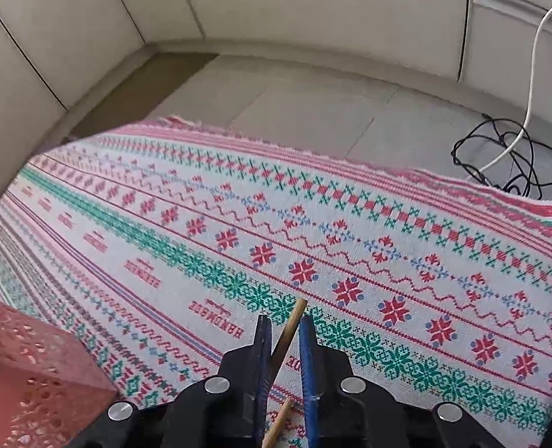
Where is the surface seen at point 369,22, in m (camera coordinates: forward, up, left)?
(0.516, 0.413, -0.182)

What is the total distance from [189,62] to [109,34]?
36.0 centimetres

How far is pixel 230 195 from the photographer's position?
0.747ft

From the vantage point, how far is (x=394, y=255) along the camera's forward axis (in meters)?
0.17

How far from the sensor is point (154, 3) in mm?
791

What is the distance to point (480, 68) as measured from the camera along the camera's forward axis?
435 millimetres

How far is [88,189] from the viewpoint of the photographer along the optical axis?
28.9 centimetres

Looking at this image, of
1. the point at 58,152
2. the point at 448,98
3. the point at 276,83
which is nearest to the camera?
the point at 58,152

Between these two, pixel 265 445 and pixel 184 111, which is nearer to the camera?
pixel 265 445

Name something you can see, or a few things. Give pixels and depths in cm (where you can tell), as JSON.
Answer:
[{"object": "pink perforated holder", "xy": [28, 393]}, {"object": "patterned tablecloth", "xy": [389, 233], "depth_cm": 18.0}]

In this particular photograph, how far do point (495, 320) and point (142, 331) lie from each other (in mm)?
220

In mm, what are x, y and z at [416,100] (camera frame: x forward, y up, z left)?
(613, 284, -310)

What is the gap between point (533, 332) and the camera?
0.12 meters

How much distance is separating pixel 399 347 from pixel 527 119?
1.559 feet

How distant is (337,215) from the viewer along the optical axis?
0.20m

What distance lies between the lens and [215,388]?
0.07 meters

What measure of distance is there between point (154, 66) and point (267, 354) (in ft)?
4.04

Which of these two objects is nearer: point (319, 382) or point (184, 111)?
point (319, 382)
